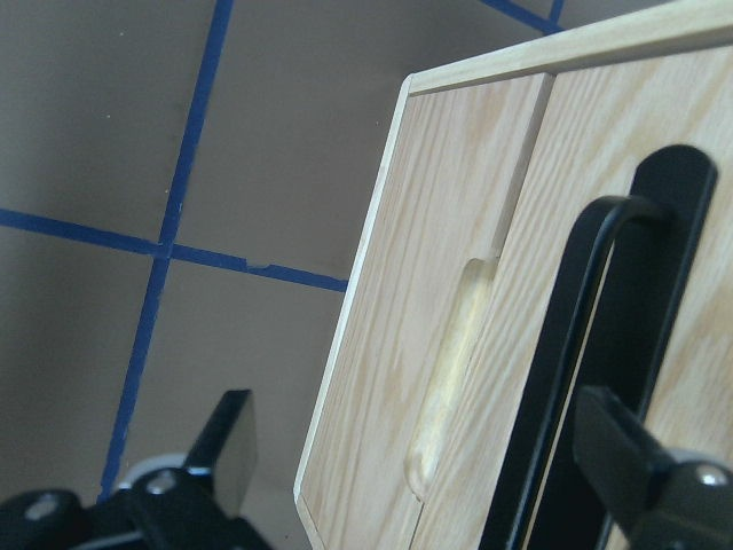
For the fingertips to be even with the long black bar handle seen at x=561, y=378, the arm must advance 6 mm.
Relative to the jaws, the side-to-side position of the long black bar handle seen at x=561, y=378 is 45 mm right.
